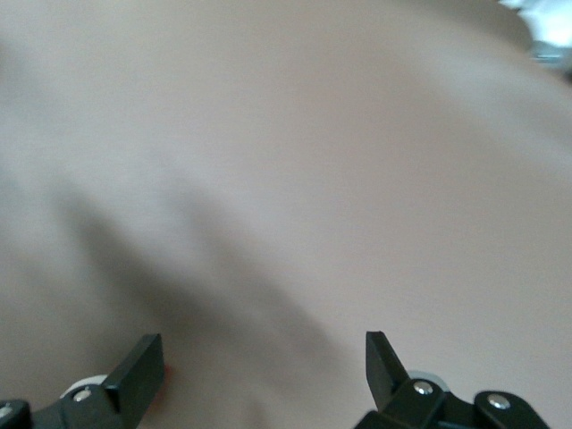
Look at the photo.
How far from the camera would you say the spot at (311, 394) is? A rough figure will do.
22 centimetres
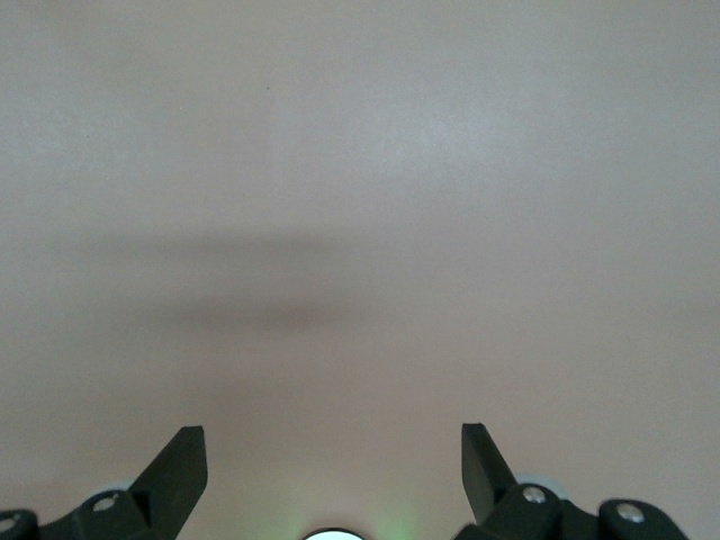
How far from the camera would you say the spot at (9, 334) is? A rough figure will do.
63 centimetres
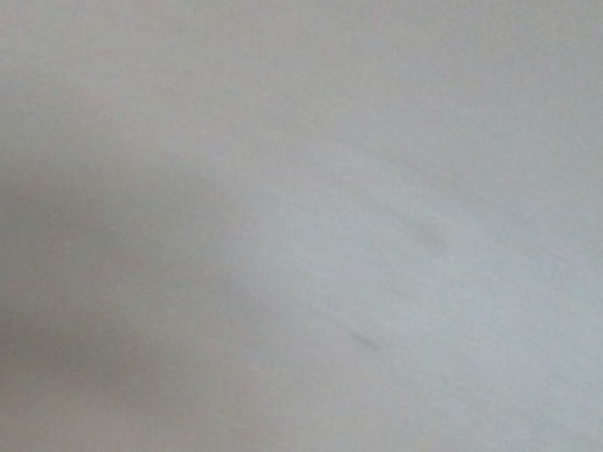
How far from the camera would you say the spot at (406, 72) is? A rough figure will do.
34 centimetres
